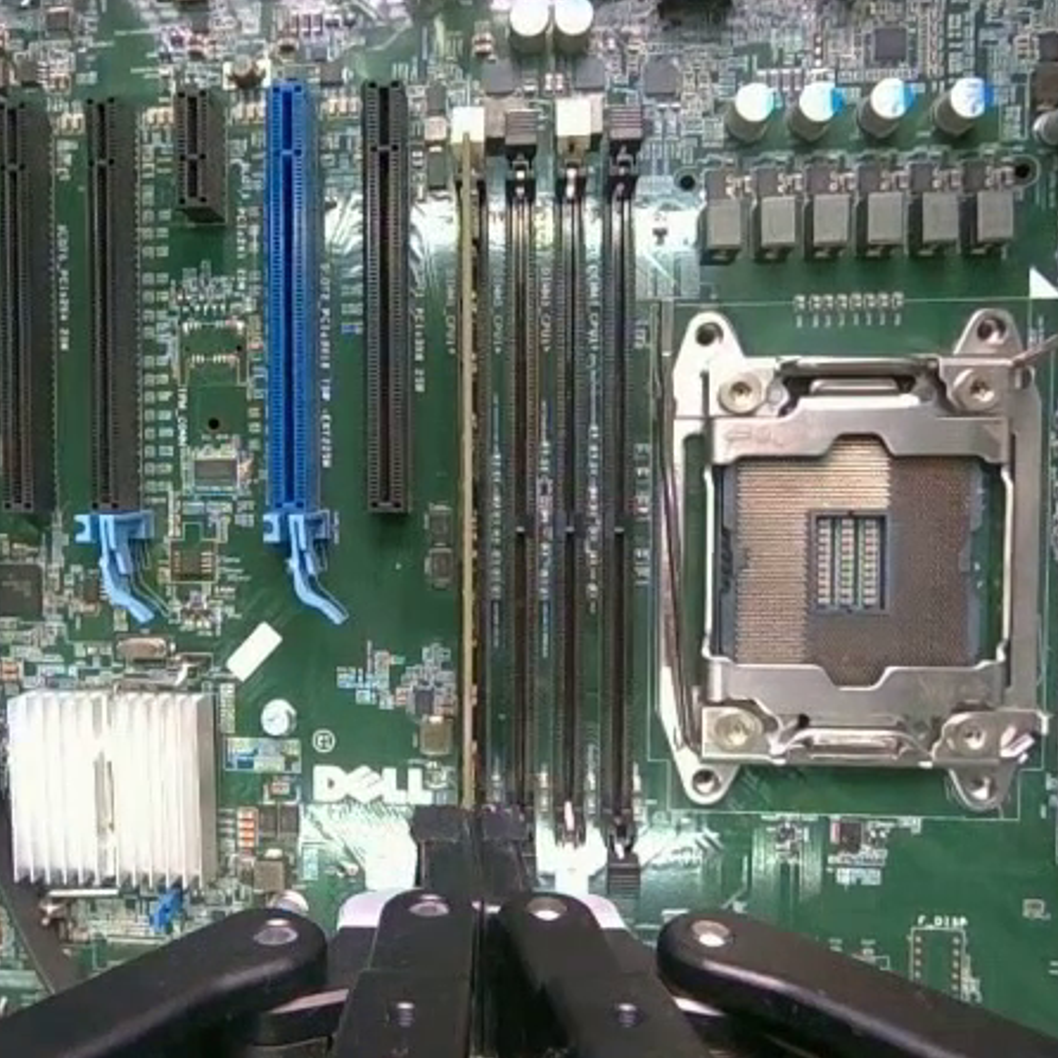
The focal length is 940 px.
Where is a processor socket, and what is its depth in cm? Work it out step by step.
Pixel: (855, 563)
Edges: (851, 359), (851, 765)
Apparent size = 765 − 359 = 406 px
Real size ≈ 8.3 cm
Depth = focal length × real size ÷ apparent size = 940 × 8.3 ÷ 406 = 19.2 cm
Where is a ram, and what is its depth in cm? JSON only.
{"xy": [468, 470], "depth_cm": 19.6}
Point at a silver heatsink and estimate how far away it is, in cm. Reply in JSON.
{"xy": [112, 781], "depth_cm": 20.1}
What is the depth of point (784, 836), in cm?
19.7
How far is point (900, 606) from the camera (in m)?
0.190
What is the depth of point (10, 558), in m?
0.214
